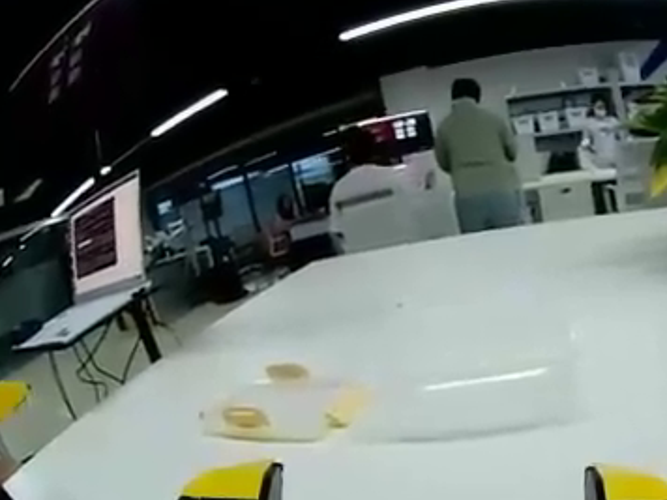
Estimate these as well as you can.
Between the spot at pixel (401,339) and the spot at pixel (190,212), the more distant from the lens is the spot at pixel (190,212).
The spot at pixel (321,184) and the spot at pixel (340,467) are 514.7 centimeters apart.
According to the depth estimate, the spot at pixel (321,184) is 533.1 centimeters from the camera.
